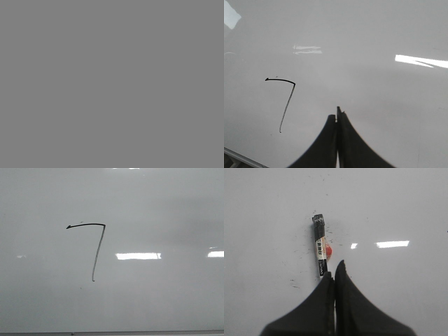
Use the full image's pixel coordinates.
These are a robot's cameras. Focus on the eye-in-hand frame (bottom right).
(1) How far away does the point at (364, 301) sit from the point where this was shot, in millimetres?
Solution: around 82 millimetres
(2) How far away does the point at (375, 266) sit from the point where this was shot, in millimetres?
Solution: around 322 millimetres
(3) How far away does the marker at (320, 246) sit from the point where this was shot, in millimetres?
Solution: around 298 millimetres
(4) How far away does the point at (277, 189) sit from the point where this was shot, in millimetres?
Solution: around 334 millimetres
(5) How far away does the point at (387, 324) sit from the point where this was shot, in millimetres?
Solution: around 61 millimetres
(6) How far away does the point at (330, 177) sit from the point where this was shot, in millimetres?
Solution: around 335 millimetres
